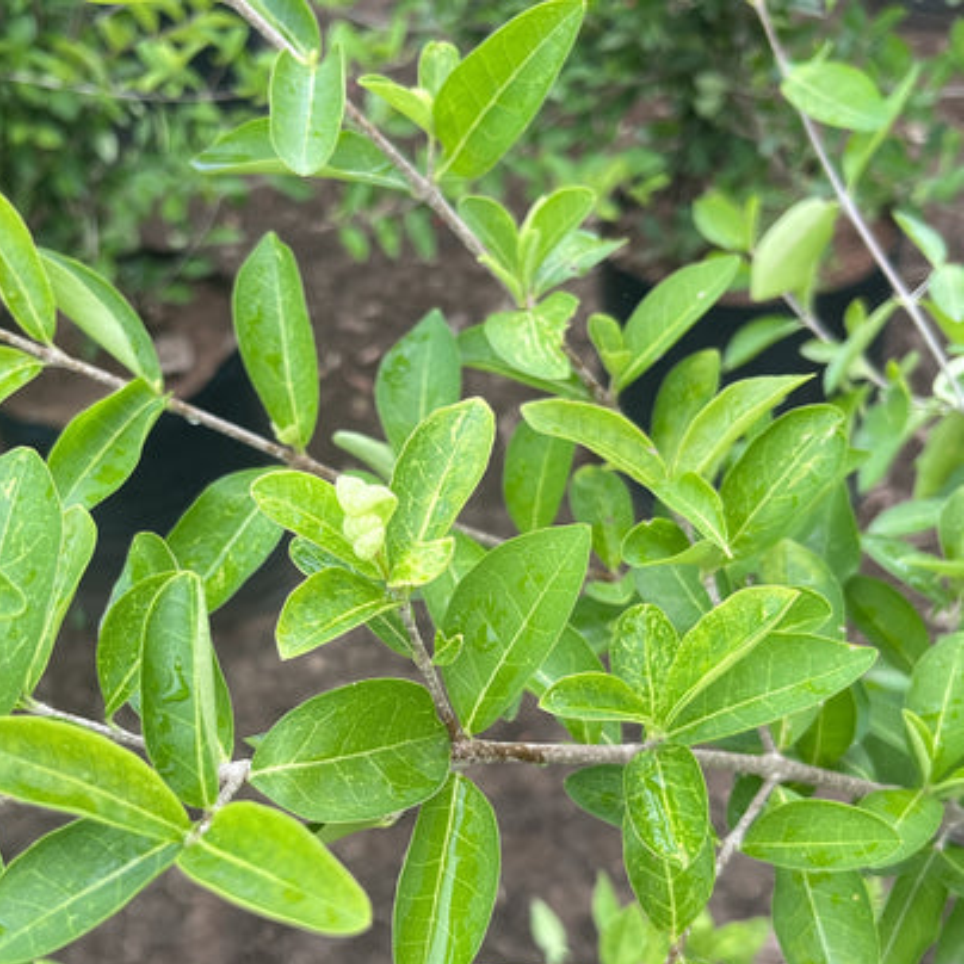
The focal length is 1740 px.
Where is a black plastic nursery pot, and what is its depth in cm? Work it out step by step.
Location: (726, 328)
Edge pixels: (609, 313), (881, 335)
Size in pixels = √((881 - 609)² + (335 - 313)²) = 273 px
True size ≈ 27.0 cm
Depth = focal length × true size / size in pixels = 1740 × 27.0 / 273 = 172.1 cm
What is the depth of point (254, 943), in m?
1.602
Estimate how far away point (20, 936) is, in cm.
66.8
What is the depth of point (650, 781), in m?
0.733
